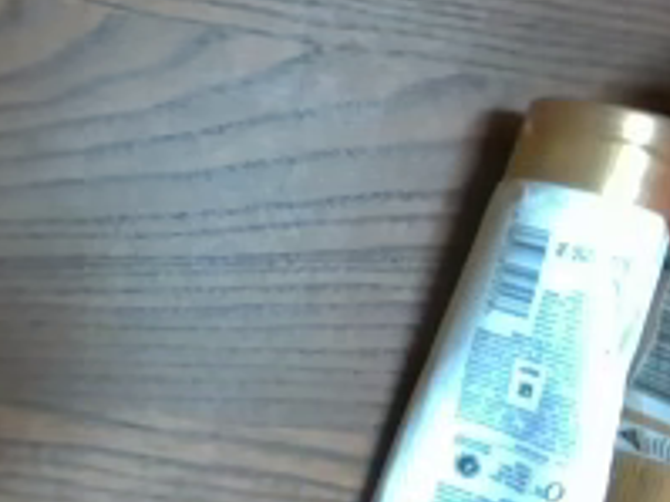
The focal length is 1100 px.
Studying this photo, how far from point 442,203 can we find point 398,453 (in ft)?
0.26

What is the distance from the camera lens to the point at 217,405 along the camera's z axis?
0.34m

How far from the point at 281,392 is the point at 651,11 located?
169 millimetres

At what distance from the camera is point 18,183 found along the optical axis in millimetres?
320

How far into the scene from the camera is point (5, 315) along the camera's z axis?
0.32m

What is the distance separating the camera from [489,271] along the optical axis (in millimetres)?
336

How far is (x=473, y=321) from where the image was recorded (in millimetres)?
336

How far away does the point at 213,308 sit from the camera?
0.34 metres

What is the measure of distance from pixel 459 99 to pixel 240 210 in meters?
0.08

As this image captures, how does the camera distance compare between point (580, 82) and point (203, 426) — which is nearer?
point (203, 426)

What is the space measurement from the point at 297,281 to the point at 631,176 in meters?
0.10

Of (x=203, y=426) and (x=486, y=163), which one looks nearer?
(x=203, y=426)

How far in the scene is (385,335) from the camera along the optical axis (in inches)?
14.03

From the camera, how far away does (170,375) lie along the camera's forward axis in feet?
1.10

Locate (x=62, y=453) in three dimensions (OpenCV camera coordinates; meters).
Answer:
(-0.084, 0.062, 0.327)

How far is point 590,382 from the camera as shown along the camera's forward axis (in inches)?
12.89

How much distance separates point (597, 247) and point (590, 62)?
0.249 ft

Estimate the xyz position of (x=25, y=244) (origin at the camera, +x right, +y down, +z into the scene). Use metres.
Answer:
(-0.093, -0.002, 0.321)

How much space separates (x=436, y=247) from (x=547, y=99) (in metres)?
0.06

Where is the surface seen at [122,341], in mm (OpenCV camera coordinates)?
(-65, 28, 331)
